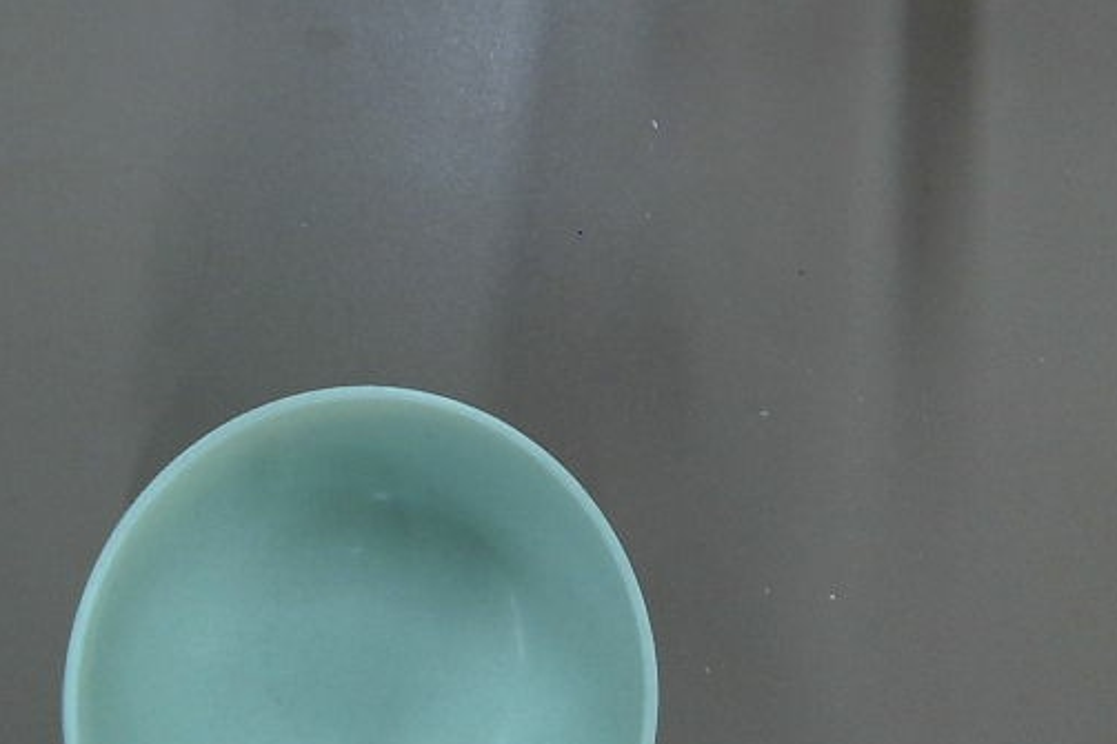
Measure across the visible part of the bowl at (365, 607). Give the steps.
True size ≈ 12.9 cm
Edges: (83, 599), (640, 599)
Size in pixels = 640 − 83 = 557 px
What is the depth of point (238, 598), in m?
0.281
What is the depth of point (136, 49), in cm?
32.7
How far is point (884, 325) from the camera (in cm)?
31.7
